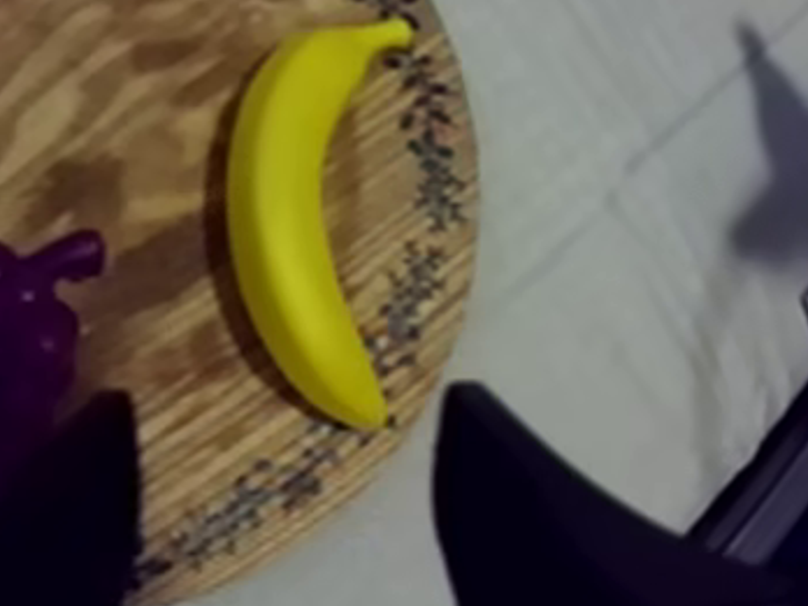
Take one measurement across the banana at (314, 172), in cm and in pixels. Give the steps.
Real size ≈ 13.7 cm
Edge pixels: (300, 393), (324, 29)
Apparent size = √((324 − 300)² + (393 − 29)²) = 365 px
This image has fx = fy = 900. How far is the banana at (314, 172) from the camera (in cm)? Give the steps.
Distance = focal length × real size / apparent size = 900 × 13.7 / 365 = 33.8 cm
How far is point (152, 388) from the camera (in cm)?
32.4
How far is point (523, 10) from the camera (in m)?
0.397
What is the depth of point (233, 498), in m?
0.322
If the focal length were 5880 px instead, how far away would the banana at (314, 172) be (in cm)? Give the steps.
Distance = focal length × real size / apparent size = 5880 × 13.7 / 365 = 220.7 cm
